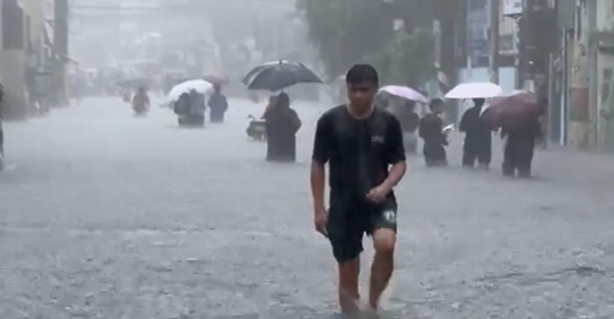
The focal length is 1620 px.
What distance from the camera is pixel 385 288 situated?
31.7 feet

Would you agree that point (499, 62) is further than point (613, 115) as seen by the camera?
Yes

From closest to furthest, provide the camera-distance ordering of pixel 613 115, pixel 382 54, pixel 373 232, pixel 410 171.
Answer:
pixel 373 232 → pixel 410 171 → pixel 613 115 → pixel 382 54

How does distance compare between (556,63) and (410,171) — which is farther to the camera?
(556,63)

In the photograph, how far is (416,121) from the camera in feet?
109

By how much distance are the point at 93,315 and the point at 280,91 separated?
24525 mm

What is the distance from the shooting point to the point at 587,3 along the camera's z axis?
4194cm

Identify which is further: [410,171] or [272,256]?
[410,171]

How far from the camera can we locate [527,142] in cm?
2669

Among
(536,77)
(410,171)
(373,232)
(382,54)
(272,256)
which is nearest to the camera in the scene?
(373,232)

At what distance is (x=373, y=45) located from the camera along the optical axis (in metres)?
58.5

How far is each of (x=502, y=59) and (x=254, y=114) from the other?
1393 cm

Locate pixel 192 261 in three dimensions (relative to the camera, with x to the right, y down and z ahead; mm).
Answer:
(-944, 840, 13383)

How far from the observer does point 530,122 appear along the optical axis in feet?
88.3

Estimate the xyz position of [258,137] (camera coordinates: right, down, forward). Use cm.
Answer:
(-130, -60, 4362)

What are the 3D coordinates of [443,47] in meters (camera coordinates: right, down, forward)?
(5.04, -4.13, 59.47)

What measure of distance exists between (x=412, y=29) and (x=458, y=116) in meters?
3.62

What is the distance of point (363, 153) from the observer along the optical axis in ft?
30.1

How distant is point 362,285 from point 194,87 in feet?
153

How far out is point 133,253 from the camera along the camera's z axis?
1407 centimetres

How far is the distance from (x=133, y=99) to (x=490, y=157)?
41.0 m

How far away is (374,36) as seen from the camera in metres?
58.2

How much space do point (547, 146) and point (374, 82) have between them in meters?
33.8
